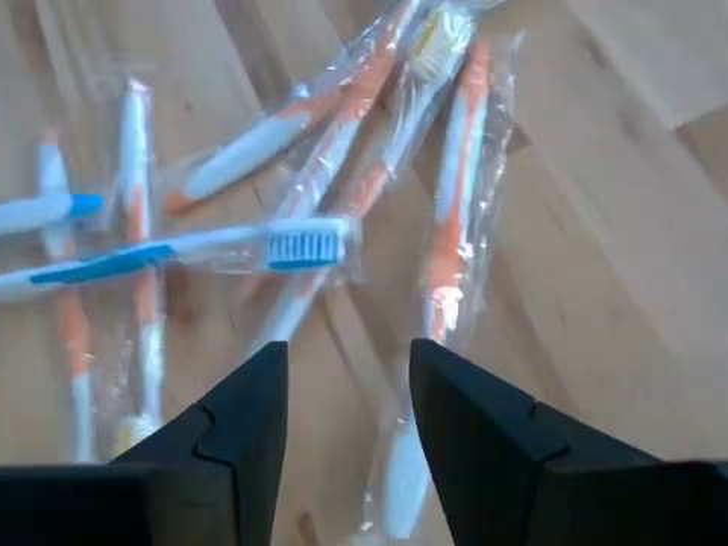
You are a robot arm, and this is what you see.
### Quick one: lateral offset from the jaws to the blue-bristled toothbrush near (x=25, y=214)?
A) left: 13 cm
B) right: 13 cm
A) left: 13 cm

### If I'm looking through this camera, how far away is the blue-bristled toothbrush near (x=25, y=214)?
A) 35 cm
B) 59 cm
C) 21 cm
D) 100 cm
C) 21 cm

